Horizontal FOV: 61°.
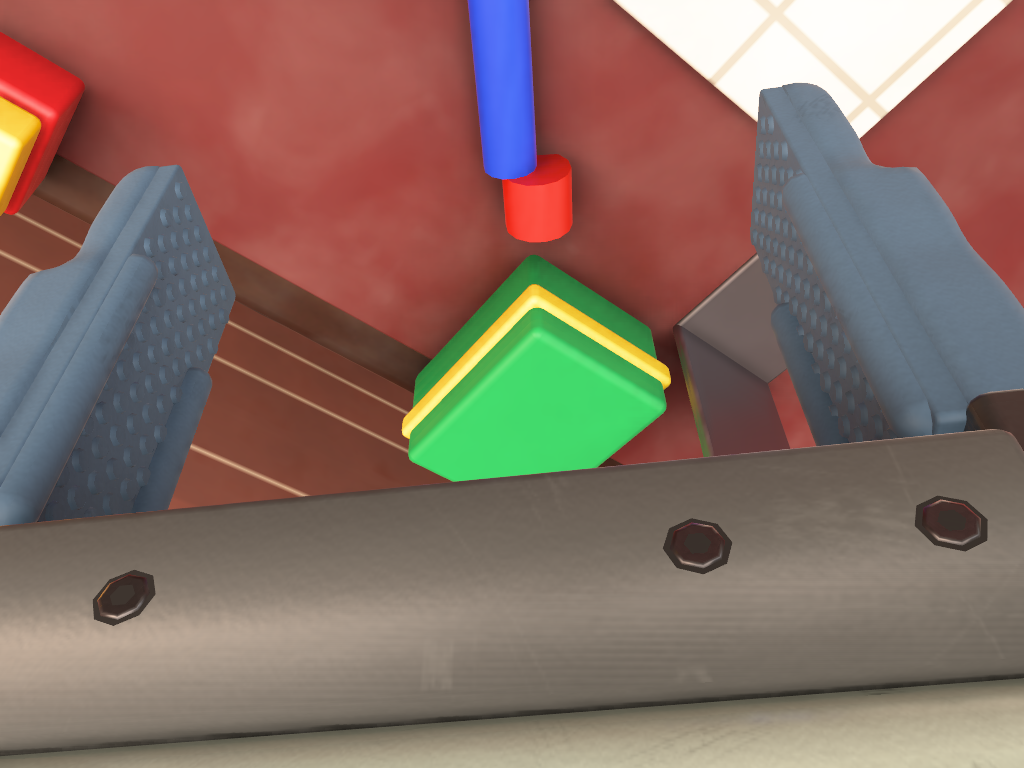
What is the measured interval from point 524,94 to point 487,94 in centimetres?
1.3

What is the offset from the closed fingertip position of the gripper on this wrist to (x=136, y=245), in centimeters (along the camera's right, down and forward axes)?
(-4.9, 1.2, -2.4)

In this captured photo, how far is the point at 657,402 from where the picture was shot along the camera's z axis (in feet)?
1.136

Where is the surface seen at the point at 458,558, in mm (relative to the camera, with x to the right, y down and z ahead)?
(-4, 13, 64)

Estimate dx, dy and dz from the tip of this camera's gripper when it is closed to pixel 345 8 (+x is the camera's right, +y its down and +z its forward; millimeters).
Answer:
(-50, -95, 141)

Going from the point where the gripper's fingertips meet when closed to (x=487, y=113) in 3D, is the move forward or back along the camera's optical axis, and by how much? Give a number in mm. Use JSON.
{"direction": "forward", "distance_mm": 151}

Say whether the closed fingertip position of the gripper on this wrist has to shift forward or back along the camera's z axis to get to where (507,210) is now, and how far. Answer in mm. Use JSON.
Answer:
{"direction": "forward", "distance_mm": 176}

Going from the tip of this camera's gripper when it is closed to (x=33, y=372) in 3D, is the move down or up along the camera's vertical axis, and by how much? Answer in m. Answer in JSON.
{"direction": "down", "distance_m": 0.031}

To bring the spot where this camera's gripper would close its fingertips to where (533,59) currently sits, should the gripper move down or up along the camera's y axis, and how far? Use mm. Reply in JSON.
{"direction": "up", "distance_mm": 82}

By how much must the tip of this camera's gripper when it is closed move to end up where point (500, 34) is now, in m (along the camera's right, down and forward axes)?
(0.003, -0.082, 0.131)

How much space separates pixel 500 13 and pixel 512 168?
0.055 m

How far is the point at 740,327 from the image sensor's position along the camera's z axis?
0.383 m

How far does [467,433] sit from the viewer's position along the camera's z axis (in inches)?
13.95

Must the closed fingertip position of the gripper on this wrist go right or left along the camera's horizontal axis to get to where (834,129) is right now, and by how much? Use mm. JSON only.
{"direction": "right", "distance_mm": 52}

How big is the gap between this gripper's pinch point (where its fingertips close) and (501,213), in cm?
19.8

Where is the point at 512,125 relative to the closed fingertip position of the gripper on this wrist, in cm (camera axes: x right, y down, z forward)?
(0.6, -5.8, 15.2)

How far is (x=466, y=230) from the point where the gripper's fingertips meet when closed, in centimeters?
20.2

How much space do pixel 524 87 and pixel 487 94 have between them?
1.3cm

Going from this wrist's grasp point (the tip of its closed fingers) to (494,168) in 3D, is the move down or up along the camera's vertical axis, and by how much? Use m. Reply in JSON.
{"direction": "up", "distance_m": 0.047}

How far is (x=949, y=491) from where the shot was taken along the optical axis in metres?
0.063
